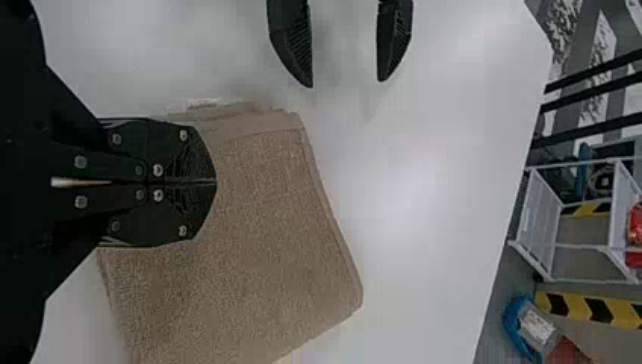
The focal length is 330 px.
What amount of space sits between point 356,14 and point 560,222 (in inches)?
89.63

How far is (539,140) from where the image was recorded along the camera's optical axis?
2.015 metres

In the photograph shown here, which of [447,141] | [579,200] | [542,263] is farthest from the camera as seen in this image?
[579,200]

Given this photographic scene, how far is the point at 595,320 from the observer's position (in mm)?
1680

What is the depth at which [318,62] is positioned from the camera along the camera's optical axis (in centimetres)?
35.6

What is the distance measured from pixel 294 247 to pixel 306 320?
0.188 ft

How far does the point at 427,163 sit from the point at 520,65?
0.338 meters

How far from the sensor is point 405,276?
0.370m

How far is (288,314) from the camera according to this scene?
0.253 meters

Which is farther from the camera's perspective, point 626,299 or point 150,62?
point 626,299

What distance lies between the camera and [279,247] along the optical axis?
0.262m

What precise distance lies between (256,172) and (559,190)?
2.587 metres

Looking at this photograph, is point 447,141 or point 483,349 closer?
point 447,141

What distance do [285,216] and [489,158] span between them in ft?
1.198

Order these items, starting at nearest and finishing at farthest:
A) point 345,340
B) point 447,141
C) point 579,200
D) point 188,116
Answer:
point 188,116 < point 345,340 < point 447,141 < point 579,200

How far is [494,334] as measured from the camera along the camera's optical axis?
1683mm

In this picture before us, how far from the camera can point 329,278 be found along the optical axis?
0.903ft

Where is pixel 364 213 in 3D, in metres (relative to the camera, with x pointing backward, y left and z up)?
(-0.355, -0.041, -0.035)

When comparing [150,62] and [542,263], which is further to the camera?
[542,263]

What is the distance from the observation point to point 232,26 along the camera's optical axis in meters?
0.309

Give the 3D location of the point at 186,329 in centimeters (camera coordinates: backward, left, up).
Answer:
(-22.1, 9.4, -10.1)

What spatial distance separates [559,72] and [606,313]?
1933mm

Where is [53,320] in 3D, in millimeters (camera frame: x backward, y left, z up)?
(-207, 173, -89)
